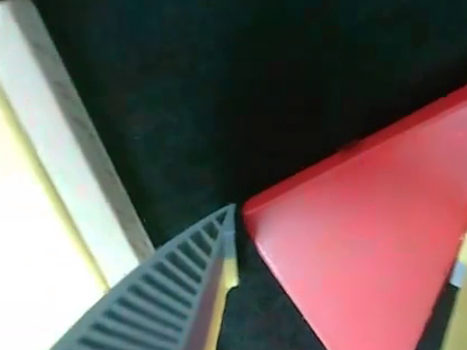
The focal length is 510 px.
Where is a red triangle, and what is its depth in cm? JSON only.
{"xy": [357, 234], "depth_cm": 11.4}
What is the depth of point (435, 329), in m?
0.12
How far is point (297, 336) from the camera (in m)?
0.13
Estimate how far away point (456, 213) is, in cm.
10.9
